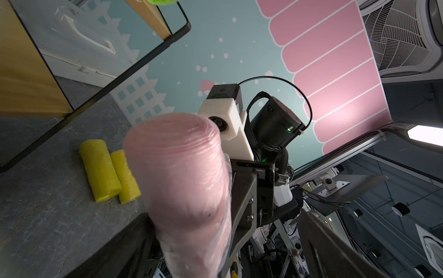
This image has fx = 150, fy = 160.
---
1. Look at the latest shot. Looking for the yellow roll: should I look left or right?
left
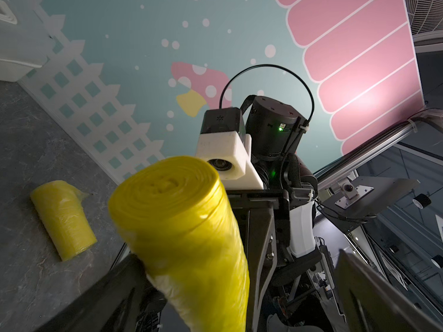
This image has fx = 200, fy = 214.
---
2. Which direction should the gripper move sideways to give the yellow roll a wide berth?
right
